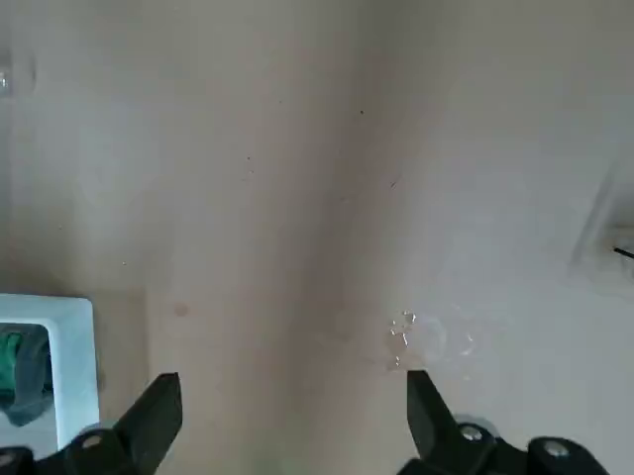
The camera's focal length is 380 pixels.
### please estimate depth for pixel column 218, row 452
24.1in

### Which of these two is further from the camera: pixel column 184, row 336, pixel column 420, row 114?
Pixel column 184, row 336

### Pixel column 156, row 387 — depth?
4.9in

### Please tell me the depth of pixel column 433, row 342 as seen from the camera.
22.3in

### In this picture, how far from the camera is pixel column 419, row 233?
20.6in

